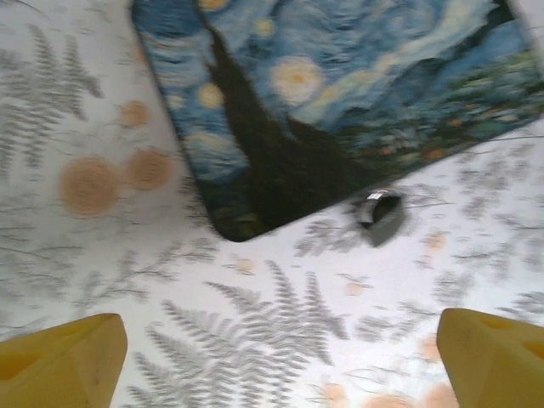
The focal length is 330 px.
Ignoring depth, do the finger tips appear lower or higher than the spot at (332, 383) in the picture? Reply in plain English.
The finger tips are higher in the picture.
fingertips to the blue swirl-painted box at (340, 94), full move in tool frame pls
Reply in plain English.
Should be 1.1 inches right, 2.0 inches up and 3.5 inches forward.
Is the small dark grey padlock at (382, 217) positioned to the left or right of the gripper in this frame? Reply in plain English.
Going by the photo, right.
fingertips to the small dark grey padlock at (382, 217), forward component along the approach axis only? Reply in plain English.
Roughly 4.3 inches.
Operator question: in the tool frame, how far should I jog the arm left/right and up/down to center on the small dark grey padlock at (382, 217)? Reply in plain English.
To line the gripper up with the small dark grey padlock at (382, 217) in its own frame, it should move 2.5 inches right and 0.9 inches down.
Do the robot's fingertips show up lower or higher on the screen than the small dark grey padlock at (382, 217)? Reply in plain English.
The robot's fingertips are lower in the frame.
